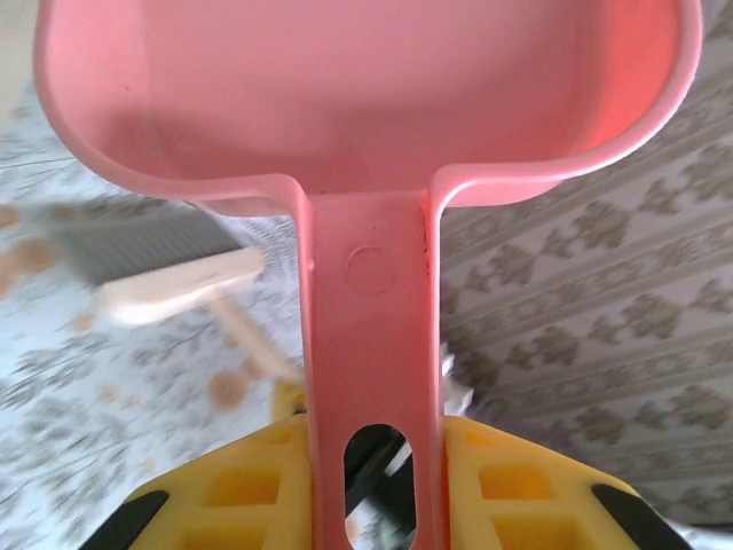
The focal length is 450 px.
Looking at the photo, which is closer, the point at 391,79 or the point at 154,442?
the point at 391,79

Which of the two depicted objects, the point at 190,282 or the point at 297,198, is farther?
the point at 190,282

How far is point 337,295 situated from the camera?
3.19 inches

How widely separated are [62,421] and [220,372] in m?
0.138

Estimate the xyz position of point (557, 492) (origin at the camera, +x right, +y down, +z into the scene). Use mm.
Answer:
(27, 31, 63)

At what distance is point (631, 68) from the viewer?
10.1 centimetres

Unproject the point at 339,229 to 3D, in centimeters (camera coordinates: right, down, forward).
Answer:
(-0.6, -0.8, 8.1)

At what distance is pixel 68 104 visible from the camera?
0.090m

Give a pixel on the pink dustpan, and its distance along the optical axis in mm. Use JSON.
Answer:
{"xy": [367, 91], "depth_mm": 117}

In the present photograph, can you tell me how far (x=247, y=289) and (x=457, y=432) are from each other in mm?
451

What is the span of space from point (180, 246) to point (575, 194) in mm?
493

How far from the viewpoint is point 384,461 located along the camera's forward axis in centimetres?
29.9

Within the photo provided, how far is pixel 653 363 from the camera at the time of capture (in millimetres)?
604

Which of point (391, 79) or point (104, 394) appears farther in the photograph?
point (104, 394)

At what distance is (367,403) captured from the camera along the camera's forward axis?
80mm

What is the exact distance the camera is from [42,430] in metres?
0.326

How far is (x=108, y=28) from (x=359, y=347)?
0.331 feet

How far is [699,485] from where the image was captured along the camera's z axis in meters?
0.616
